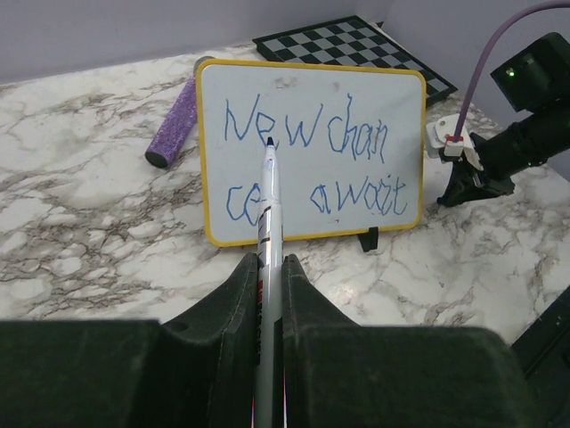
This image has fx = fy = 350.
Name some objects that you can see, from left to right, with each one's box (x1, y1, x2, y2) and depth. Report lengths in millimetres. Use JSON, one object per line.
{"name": "purple glitter cylinder", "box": [145, 77, 198, 169], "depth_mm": 471}
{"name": "whiteboard with yellow frame", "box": [197, 60, 426, 246], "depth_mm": 443}
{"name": "black and white checkerboard", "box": [253, 16, 457, 105], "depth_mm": 767}

